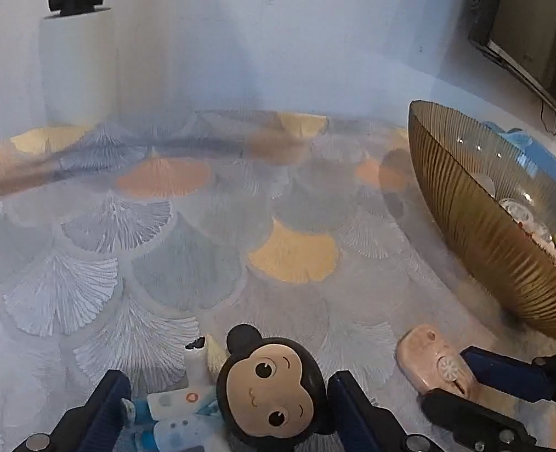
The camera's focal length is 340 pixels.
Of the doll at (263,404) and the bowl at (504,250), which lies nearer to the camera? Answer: doll
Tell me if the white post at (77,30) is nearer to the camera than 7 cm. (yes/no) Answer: no
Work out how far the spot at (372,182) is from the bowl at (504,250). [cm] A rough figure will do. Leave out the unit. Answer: 14
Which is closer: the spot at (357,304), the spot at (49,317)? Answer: spot at (49,317)
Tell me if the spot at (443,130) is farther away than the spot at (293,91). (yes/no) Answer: no
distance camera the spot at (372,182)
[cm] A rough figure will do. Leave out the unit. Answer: 27
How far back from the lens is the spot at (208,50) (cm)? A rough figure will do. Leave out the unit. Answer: 26
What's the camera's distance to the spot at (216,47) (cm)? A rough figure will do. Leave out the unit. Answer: 27
